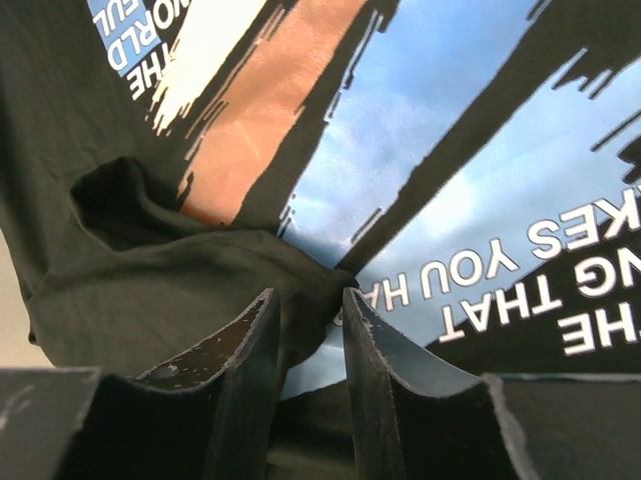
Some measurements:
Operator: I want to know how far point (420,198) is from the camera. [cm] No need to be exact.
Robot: Approx. 15 centimeters.
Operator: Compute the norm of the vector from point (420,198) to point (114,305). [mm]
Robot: Approx. 157 millimeters.
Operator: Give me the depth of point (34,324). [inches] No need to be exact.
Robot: Approx. 8 inches.
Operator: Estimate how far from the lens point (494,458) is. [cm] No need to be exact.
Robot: Approx. 3 centimeters.
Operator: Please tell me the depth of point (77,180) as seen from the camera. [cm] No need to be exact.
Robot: Approx. 19 centimeters.
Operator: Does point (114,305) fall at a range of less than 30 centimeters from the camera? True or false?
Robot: True.
